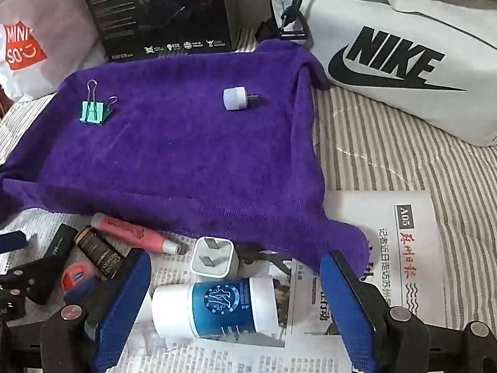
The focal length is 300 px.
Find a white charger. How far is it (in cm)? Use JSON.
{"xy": [214, 259], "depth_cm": 18.4}
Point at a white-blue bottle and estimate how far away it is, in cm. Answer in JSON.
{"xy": [216, 309], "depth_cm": 15.7}
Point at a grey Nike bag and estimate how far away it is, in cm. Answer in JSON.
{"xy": [422, 42], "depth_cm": 20.4}
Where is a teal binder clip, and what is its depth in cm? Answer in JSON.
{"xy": [94, 112], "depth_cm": 32.8}
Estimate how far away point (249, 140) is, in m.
0.276
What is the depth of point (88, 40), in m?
0.396
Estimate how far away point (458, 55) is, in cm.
18.7
